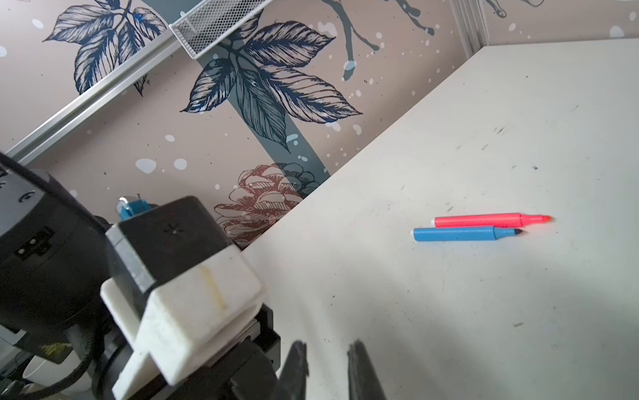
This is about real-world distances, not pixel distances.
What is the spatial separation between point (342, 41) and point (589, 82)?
42.3 cm

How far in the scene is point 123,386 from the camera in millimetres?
123

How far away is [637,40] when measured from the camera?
1.285ft

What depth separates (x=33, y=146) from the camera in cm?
49.0

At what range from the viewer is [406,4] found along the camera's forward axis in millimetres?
614

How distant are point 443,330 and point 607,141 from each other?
0.909 feet

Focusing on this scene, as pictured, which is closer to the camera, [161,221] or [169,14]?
[161,221]

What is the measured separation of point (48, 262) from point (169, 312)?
10.1 cm

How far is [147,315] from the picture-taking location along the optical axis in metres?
0.09

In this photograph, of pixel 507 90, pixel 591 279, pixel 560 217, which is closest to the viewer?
pixel 591 279

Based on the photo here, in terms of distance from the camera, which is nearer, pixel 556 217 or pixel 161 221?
pixel 161 221

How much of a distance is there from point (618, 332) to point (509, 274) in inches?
3.34

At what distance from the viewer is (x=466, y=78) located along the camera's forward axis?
23.01 inches

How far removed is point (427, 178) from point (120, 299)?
425mm

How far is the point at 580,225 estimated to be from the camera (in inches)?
11.07

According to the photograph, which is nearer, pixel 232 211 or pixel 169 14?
pixel 169 14

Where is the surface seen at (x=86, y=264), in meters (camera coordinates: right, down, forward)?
(-0.120, 0.031, 0.155)

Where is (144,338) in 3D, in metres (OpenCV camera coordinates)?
(-0.055, 0.041, 0.096)

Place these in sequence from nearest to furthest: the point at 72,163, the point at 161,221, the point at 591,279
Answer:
1. the point at 161,221
2. the point at 591,279
3. the point at 72,163

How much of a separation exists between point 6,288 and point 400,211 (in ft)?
1.32

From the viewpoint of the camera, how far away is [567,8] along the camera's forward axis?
48.5cm

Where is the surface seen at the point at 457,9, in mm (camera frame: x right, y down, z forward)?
(315, -406, 641)

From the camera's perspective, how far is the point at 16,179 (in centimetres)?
16.1
